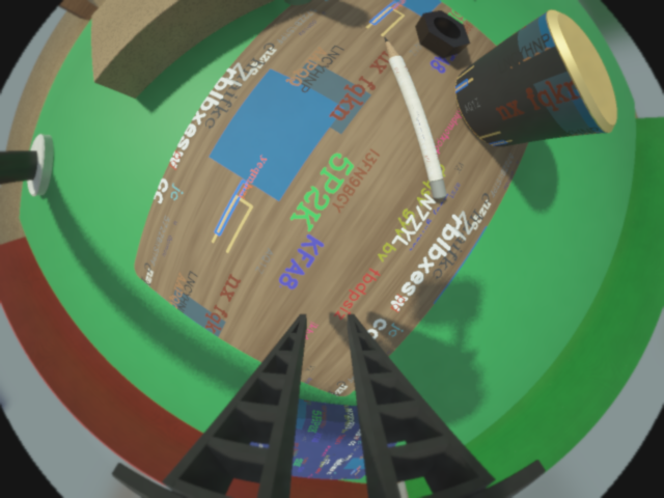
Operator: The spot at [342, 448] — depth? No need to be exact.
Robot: The spot at [342, 448] appears at a camera distance of 19 centimeters.
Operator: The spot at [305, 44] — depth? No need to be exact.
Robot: The spot at [305, 44] appears at a camera distance of 12 centimeters.
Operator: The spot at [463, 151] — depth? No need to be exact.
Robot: The spot at [463, 151] appears at a camera distance of 15 centimeters.
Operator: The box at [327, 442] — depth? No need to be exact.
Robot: The box at [327, 442] appears at a camera distance of 18 centimeters.
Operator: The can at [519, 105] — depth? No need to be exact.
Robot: The can at [519, 105] appears at a camera distance of 8 centimeters.
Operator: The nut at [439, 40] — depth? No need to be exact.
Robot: The nut at [439, 40] appears at a camera distance of 11 centimeters.
